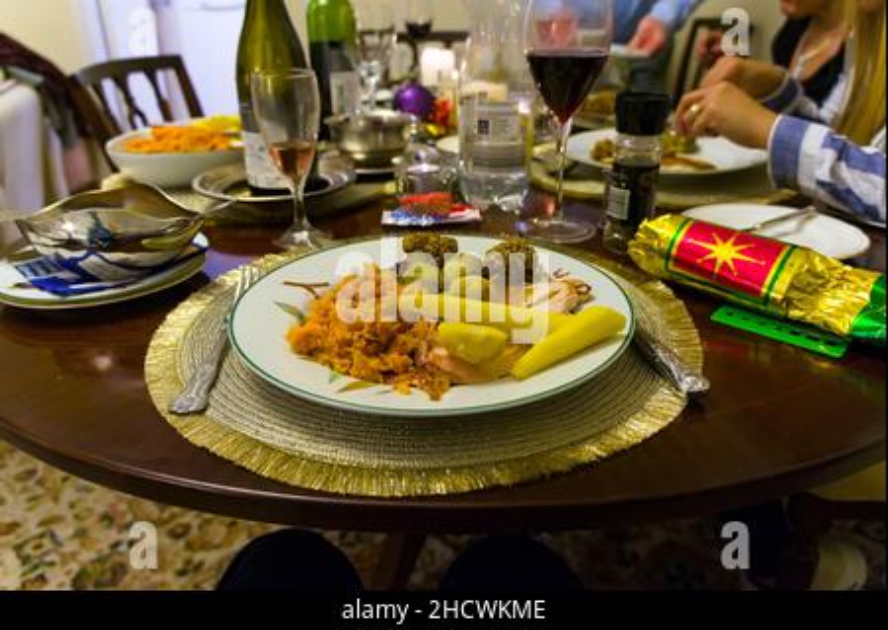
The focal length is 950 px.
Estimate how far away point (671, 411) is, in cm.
64.1
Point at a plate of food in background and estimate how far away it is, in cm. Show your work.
Location: (673, 155)
Endpoints: (569, 147), (766, 160)
Size in the image = √((766 - 569)² + (160 - 147)²) = 197 px
Physical size ≈ 23.6 cm
Distance = focal length · physical size / size in the image = 950 · 23.6 / 197 = 113.8 cm
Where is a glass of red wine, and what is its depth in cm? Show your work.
Location: (291, 139)
Endpoints: (283, 70), (304, 245)
Size in the image = √((304 - 283)² + (245 - 70)²) = 176 px
Physical size ≈ 16.9 cm
Distance = focal length · physical size / size in the image = 950 · 16.9 / 176 = 91.2 cm
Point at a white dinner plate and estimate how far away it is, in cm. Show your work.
Location: (379, 399)
Endpoints: (229, 332), (624, 348)
Size in the image = √((624 - 229)² + (348 - 332)²) = 395 px
Physical size ≈ 27.0 cm
Distance = focal length · physical size / size in the image = 950 · 27.0 / 395 = 64.9 cm
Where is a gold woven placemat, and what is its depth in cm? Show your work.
Location: (415, 441)
Endpoints: (158, 409), (679, 413)
Size in the image = √((679 - 158)² + (413 - 409)²) = 521 px
Physical size ≈ 34.4 cm
Distance = focal length · physical size / size in the image = 950 · 34.4 / 521 = 62.7 cm
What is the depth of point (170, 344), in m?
0.727
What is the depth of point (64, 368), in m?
0.702
